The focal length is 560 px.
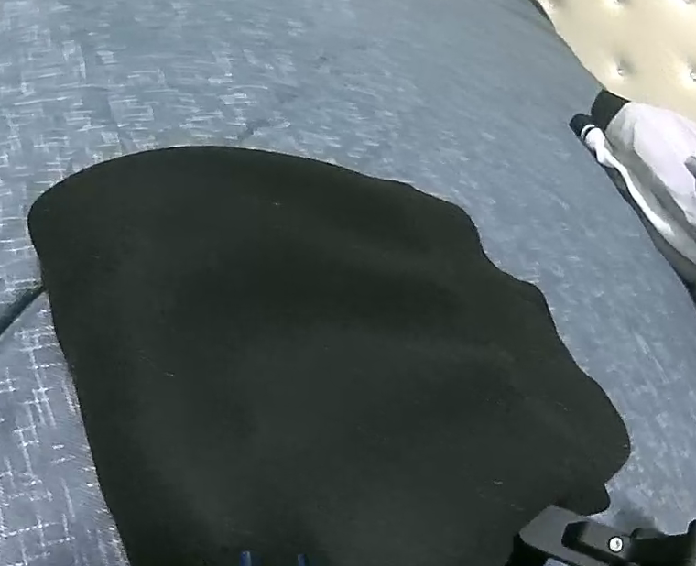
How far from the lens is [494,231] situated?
1.411 feet

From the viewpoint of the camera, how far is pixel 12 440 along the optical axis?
0.591 ft

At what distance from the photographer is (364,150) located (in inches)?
15.98

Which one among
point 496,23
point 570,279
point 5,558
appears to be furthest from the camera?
point 496,23

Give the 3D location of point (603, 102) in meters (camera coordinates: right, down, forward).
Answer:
(0.321, -0.242, 0.647)

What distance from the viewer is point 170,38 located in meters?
0.384

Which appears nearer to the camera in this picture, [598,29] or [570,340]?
[570,340]

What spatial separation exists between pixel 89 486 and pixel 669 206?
609 millimetres

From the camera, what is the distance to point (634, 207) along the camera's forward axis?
0.609 m

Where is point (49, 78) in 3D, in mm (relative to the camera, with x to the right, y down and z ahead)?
(-172, -135, 299)

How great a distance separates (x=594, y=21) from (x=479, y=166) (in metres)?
0.670

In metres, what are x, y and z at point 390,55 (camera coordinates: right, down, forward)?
(0.048, -0.231, 0.542)

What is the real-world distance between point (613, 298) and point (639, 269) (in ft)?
0.298

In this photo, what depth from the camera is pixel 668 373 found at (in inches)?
17.19

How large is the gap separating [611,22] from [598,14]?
3.0 cm

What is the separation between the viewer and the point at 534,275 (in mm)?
421

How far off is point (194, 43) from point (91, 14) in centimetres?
8.2

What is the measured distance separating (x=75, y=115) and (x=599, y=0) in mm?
961

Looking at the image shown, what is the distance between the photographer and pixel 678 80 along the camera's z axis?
80.1 centimetres

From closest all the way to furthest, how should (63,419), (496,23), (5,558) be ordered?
(5,558) → (63,419) → (496,23)

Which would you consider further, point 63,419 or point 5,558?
point 63,419

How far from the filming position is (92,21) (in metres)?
0.358
